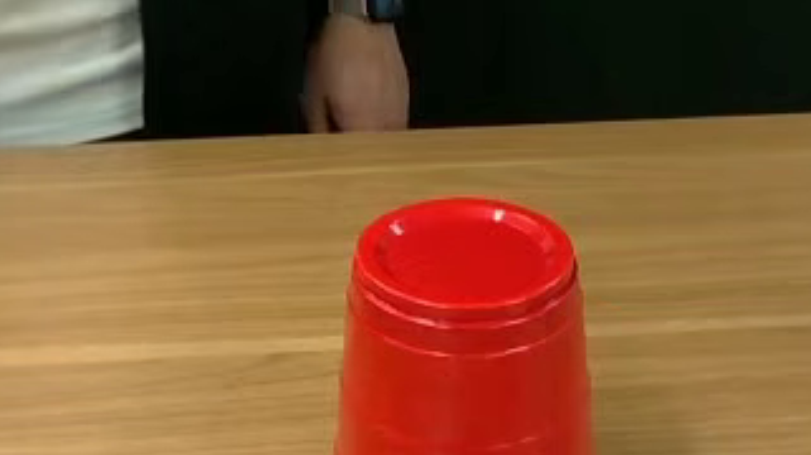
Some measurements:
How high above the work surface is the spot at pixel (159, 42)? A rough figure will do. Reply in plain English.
Its height is 0.05 m.
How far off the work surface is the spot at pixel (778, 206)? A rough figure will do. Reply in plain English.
Its height is 0.00 m.
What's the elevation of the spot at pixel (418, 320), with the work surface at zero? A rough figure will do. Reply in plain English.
It's 0.11 m up.
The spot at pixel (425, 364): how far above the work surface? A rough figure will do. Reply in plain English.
It's 0.10 m up.
